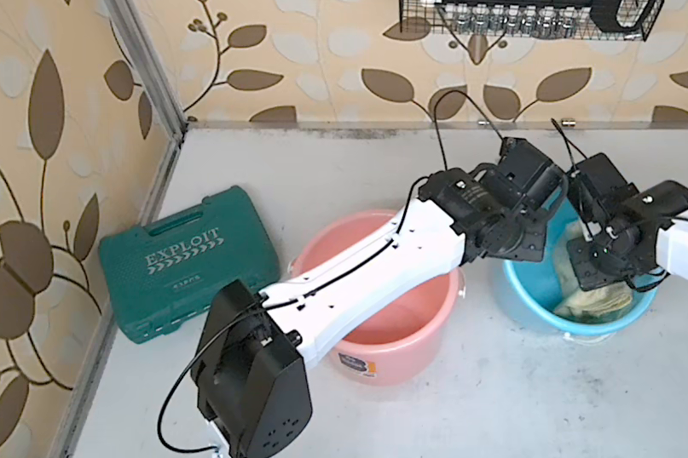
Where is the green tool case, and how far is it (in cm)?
(162, 274), 96.2 cm
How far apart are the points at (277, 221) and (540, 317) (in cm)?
51.7
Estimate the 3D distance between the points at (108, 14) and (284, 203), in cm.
42.1
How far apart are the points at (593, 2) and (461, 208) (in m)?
0.443
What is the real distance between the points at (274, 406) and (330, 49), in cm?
78.7
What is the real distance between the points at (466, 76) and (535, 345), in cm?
51.2
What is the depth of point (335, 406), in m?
0.889
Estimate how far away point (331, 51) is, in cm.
113.0
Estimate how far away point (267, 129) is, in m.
1.234
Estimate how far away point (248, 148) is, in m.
1.225
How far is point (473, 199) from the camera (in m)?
0.578
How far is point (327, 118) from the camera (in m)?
1.254
